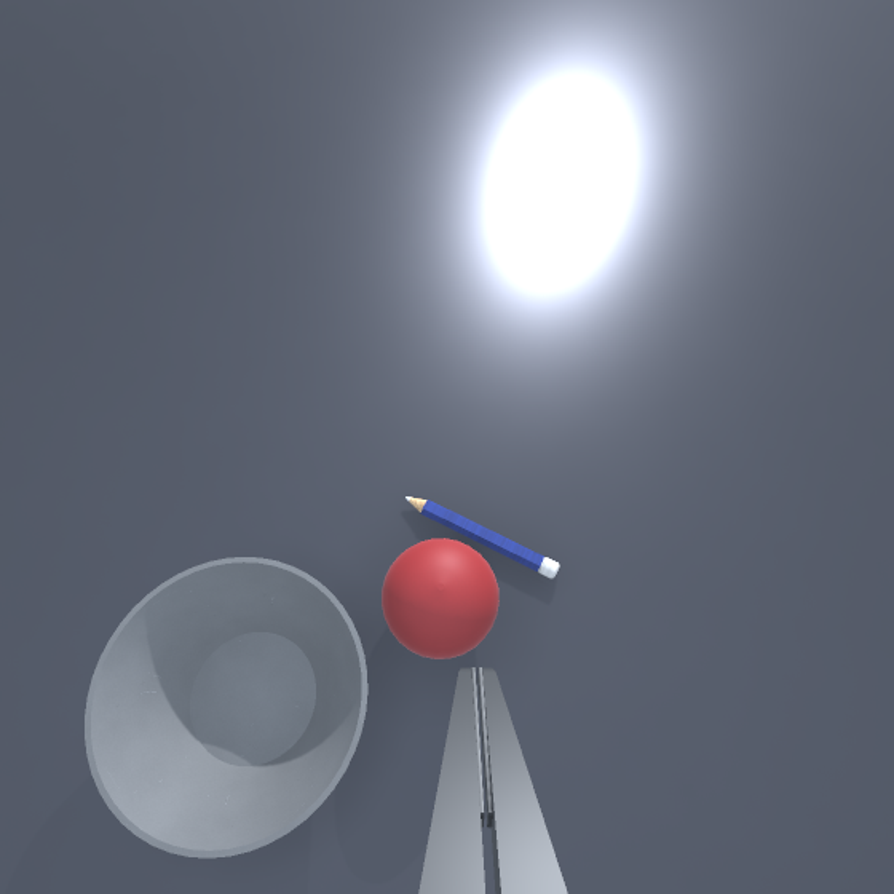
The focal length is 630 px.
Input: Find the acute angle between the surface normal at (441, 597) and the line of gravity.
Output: 9°
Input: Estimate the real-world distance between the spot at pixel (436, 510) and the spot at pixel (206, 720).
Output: 15.3 centimetres
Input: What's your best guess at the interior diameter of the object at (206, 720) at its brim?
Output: 11.5 centimetres
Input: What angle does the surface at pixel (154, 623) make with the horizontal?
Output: 57°
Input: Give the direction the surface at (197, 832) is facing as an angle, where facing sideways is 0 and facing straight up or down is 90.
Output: 33°
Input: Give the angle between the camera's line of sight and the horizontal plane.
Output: 67°
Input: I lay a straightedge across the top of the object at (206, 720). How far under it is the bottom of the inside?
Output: 4.1 centimetres
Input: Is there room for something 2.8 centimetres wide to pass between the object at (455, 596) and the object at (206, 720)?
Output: nope
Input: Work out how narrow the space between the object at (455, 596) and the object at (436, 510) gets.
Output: 1.7 centimetres
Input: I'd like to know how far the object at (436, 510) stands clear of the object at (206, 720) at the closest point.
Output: 7.5 centimetres
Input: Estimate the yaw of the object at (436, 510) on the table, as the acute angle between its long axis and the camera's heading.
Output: 66°
